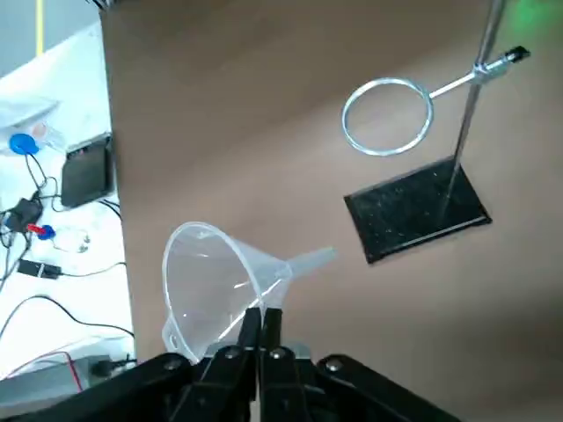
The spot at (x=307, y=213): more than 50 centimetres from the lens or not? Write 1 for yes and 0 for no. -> 1
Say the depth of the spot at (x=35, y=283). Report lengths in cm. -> 84.3 centimetres
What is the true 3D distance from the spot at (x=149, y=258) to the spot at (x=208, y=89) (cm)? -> 43.6 centimetres
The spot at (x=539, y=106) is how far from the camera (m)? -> 0.577 metres
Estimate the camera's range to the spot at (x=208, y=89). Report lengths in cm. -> 84.8 centimetres
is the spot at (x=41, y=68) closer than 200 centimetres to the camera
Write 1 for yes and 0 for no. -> 1
